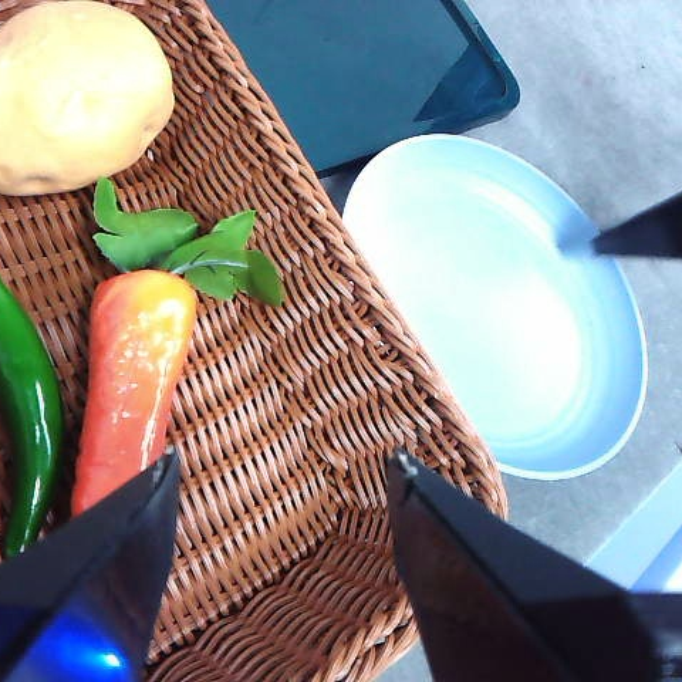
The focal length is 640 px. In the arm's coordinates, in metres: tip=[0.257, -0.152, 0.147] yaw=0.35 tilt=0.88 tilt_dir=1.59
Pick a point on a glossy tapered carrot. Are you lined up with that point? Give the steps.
Glossy tapered carrot: at (132, 387)
Spot straight below the gripper: (157, 561)
Offset right in the image ≈ -0.021 m
Offset up in the image ≈ 0.053 m
Image right, in the arm's axes = (cos(yaw), sin(yaw)) = (cos(0.35), sin(0.35)) = (0.939, 0.343)
Image up, in the arm's axes = (-sin(yaw), cos(yaw)) = (-0.343, 0.939)
Move = offset right × image right + offset up × image up = -0.021 × (0.939, 0.343) + 0.053 × (-0.343, 0.939) = (-0.038, 0.043) m
Goal = tip + move = (0.257, -0.152) + (-0.038, 0.043) = (0.219, -0.109) m
Length of the move = √((-0.038)² + 0.043²) = 0.057 m
Lined up (within 0.02 m)? 0.057 ≥ 0.02, so no
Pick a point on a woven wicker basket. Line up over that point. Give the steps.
Woven wicker basket: at (304, 411)
Spot straight below the gripper: (157, 561)
Offset right in the image ≈ 0.057 m
Offset up in the image ≈ 0.063 m
Image right, in the arm's axes = (cos(yaw), sin(yaw)) = (cos(0.35), sin(0.35)) = (0.939, 0.343)
Image up, in the arm's axes = (-sin(yaw), cos(yaw)) = (-0.343, 0.939)
Move = offset right × image right + offset up × image up = 0.057 × (0.939, 0.343) + 0.063 × (-0.343, 0.939) = (0.032, 0.079) m
Goal = tip + move = (0.257, -0.152) + (0.032, 0.079) = (0.289, -0.073) m
Length of the move = √(0.032² + 0.079²) = 0.085 m
Lined up to begin with (within 0.02 m)? 0.085 ≥ 0.02, so no
